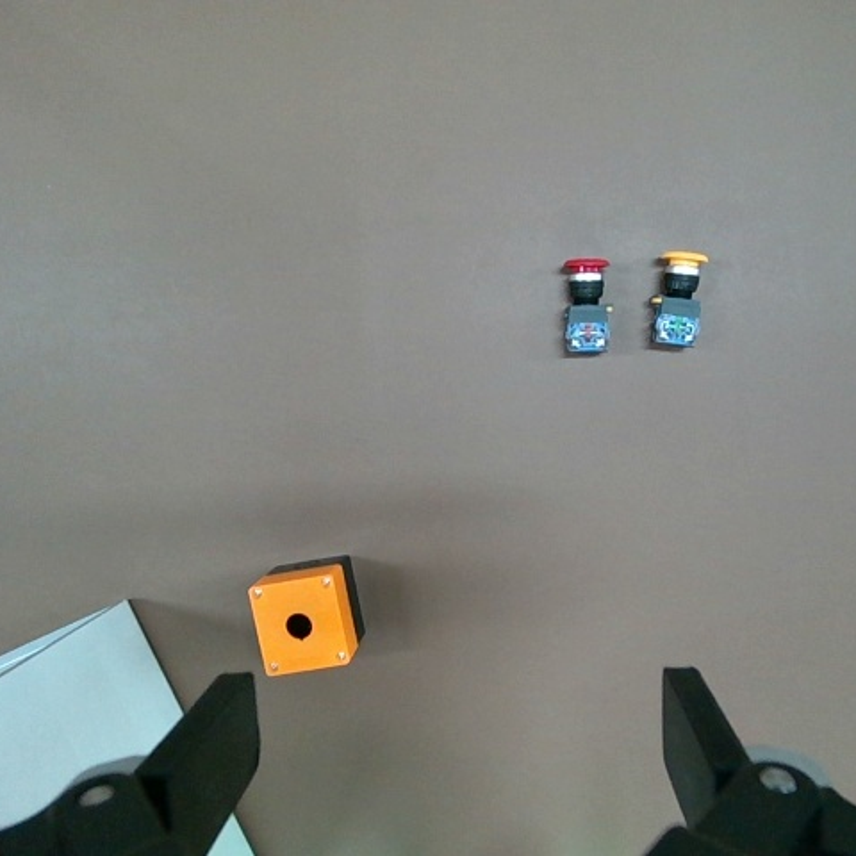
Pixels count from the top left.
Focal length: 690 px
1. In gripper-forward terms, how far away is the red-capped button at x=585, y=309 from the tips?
42.4 centimetres in the pointing direction.
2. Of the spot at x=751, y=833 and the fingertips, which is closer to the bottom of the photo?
The spot at x=751, y=833 is closer to the bottom edge than the fingertips.
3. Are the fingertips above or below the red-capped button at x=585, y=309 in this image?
The fingertips appear below the red-capped button at x=585, y=309 in the image.
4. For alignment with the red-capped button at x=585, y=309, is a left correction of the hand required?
No
